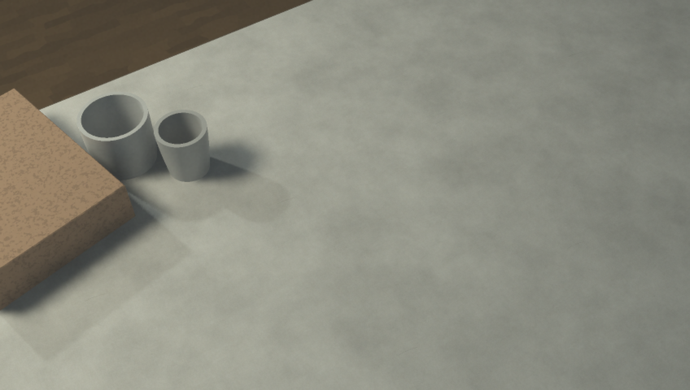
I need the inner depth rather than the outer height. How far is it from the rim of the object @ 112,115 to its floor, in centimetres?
5.3 centimetres
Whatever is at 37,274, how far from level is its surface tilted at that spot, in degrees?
90°
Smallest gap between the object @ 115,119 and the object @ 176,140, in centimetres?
0.9 centimetres
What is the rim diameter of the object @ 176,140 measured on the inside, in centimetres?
4.1 centimetres
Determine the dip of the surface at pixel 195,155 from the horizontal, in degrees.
86°
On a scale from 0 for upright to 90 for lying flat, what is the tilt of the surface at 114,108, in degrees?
1°
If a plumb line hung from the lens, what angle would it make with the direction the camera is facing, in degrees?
39°
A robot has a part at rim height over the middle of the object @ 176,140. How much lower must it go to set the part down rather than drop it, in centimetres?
4.7 centimetres
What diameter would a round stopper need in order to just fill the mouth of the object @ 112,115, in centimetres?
5.8 centimetres
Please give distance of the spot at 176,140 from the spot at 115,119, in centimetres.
6.8 centimetres
